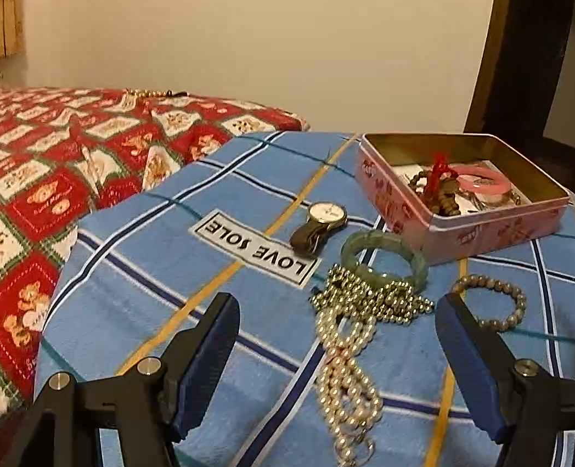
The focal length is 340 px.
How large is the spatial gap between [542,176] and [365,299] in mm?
277

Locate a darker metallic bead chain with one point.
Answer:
[377, 298]

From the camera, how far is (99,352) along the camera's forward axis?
0.550 feet

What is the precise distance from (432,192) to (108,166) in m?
0.357

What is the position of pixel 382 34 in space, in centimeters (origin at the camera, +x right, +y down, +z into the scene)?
(36.5, -80.6, 115.7)

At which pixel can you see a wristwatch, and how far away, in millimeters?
[319, 224], 275 millimeters

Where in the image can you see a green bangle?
[382, 257]

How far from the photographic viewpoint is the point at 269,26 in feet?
4.218

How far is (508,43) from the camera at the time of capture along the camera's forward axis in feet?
6.657

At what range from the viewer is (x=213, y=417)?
0.490 ft

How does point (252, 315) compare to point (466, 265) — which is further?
point (466, 265)

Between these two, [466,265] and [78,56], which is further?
[78,56]

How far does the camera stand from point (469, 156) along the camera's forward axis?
391 millimetres

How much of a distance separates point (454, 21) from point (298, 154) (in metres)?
1.166

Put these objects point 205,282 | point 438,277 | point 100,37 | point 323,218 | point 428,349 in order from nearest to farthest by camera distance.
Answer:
point 428,349, point 205,282, point 438,277, point 323,218, point 100,37

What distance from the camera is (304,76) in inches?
54.00

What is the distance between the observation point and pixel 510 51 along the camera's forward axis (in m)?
2.062

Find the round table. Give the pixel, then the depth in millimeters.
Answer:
(179, 249), 241 millimeters

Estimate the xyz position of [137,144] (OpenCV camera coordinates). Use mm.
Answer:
(-202, -112, 405)

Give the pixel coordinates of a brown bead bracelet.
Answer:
[492,304]

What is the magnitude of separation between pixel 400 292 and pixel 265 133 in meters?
0.278

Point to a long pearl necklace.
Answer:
(349, 386)

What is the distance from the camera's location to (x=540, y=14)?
1.764 m
